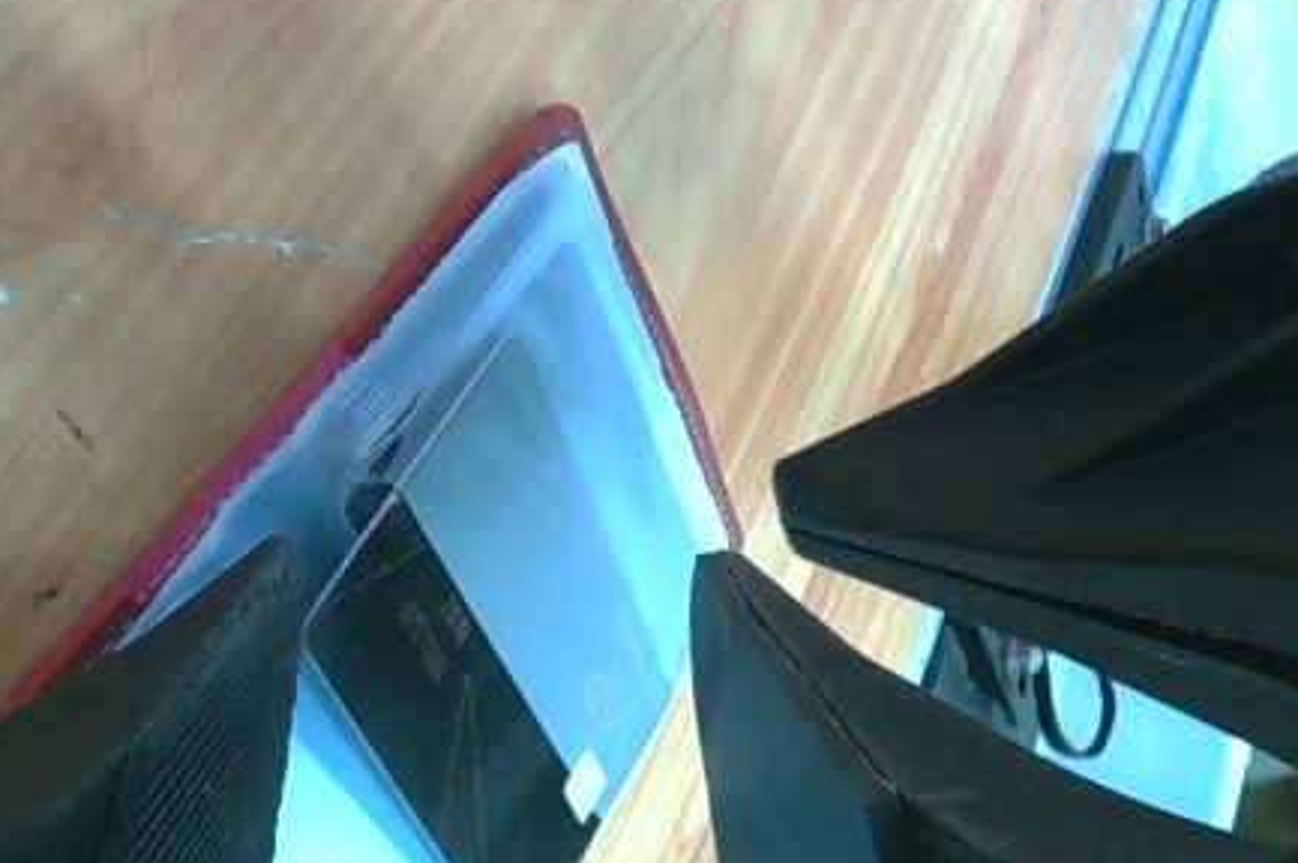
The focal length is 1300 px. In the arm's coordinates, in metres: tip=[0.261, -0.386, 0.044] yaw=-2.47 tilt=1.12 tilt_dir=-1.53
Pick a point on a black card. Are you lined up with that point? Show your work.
Black card: pixel (397, 639)
Spot straight below the gripper: (361, 536)
Offset right in the picture: about 0.007 m
Offset up in the picture: about -0.015 m
Picture right, in the arm's axes = (cos(yaw), sin(yaw)) = (cos(-2.47), sin(-2.47)) = (-0.783, -0.622)
Picture up, in the arm's axes = (-sin(yaw), cos(yaw)) = (0.622, -0.783)
Move = offset right * picture right + offset up * picture up = 0.007 * (-0.783, -0.622) + (-0.015) * (0.622, -0.783) = (-0.015, 0.007) m
Target = tip + move = (0.261, -0.386) + (-0.015, 0.007) = (0.246, -0.379) m
Length of the move = sqrt((-0.015)^2 + 0.007^2) = 0.017 m
Lined up (within 0.02 m)? 0.017 < 0.02, so yes
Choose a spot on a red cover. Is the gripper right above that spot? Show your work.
Red cover: pixel (556, 130)
Spot straight below the gripper: (361, 536)
Offset right in the picture: about 0.050 m
Offset up in the picture: about 0.058 m
Picture right, in the arm's axes = (cos(yaw), sin(yaw)) = (cos(-2.47), sin(-2.47)) = (-0.783, -0.622)
Picture up, in the arm's axes = (-sin(yaw), cos(yaw)) = (0.622, -0.783)
Move = offset right * picture right + offset up * picture up = 0.050 * (-0.783, -0.622) + 0.058 * (0.622, -0.783) = (-0.003, -0.077) m
Target = tip + move = (0.261, -0.386) + (-0.003, -0.077) = (0.258, -0.463) m
Length of the move = sqrt((-0.003)^2 + (-0.077)^2) = 0.077 m
Lined up (within 0.02 m)? 0.077 >= 0.02, so no
